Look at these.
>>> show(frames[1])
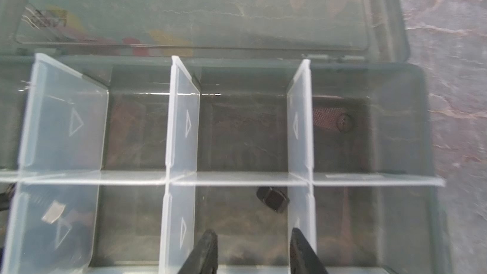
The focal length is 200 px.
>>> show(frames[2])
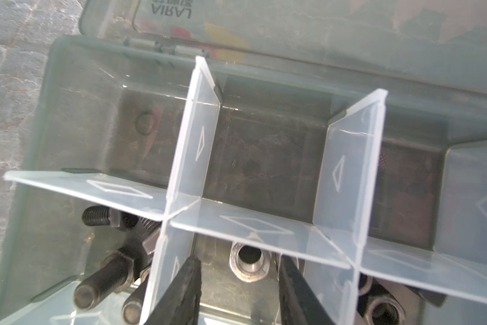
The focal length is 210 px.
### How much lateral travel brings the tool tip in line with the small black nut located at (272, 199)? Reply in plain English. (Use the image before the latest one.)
I'd say 1.6 centimetres to the right.

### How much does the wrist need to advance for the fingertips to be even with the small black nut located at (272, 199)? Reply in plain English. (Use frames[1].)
5.0 centimetres or so.

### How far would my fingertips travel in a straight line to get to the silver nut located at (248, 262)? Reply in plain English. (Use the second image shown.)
That's about 3.1 centimetres.

